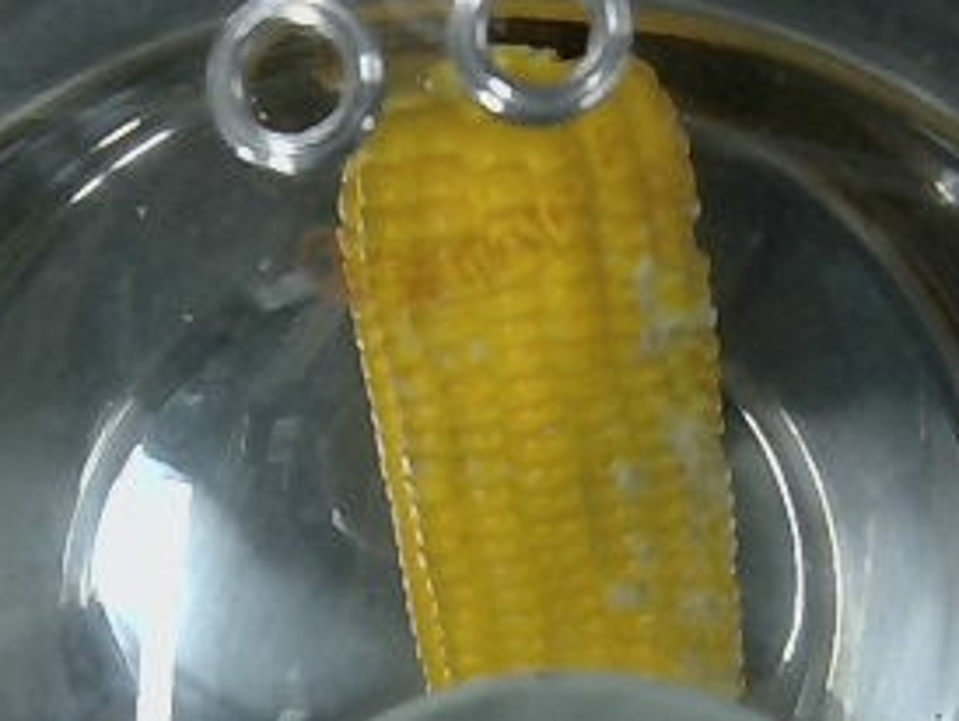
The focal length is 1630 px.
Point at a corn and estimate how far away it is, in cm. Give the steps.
Pixel: (526, 274)
Edge pixels: (373, 398), (714, 366)
Span in pixels = √((714 − 373)² + (398 − 366)²) = 342 px
Actual span ≈ 4.8 cm
Distance = focal length × actual span / span in pixels = 1630 × 4.8 / 342 = 22.9 cm
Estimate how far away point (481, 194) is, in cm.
20.9
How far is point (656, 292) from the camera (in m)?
0.217
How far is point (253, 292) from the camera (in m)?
0.271
